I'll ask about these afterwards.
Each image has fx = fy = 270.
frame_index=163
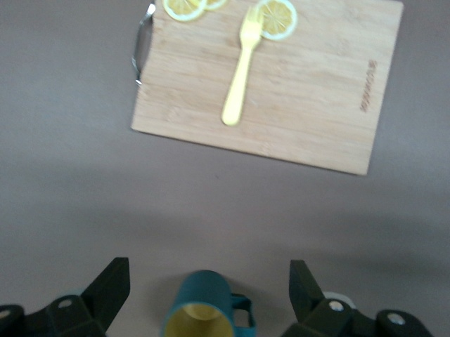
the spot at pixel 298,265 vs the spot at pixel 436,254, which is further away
spot at pixel 436,254
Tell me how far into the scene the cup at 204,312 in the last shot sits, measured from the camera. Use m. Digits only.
0.388
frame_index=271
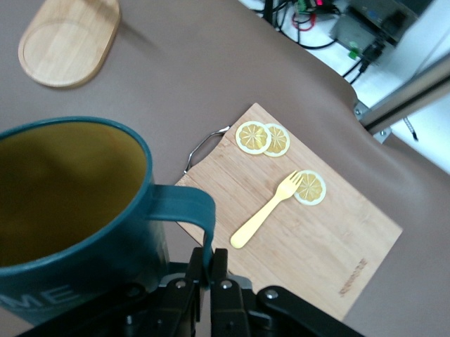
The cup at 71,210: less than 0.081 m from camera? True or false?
false
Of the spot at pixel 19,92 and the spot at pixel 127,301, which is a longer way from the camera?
spot at pixel 19,92
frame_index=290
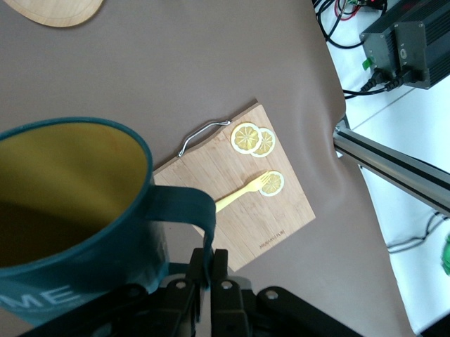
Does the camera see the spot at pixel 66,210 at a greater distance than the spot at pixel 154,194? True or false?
true
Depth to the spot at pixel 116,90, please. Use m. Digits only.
0.419
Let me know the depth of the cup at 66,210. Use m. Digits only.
0.156
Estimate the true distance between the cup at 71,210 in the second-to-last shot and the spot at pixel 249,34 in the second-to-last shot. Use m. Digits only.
0.486
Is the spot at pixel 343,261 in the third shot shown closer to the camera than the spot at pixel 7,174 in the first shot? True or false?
false
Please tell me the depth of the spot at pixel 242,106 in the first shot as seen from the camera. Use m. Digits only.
0.369
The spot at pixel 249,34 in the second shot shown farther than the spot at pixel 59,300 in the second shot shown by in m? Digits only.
0.424
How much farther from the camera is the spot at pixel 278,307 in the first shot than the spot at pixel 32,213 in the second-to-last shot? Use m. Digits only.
0.259
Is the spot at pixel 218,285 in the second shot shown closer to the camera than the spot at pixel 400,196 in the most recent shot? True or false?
true
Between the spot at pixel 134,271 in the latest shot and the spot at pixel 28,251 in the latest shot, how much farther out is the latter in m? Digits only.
0.021
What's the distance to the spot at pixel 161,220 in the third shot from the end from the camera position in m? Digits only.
0.391
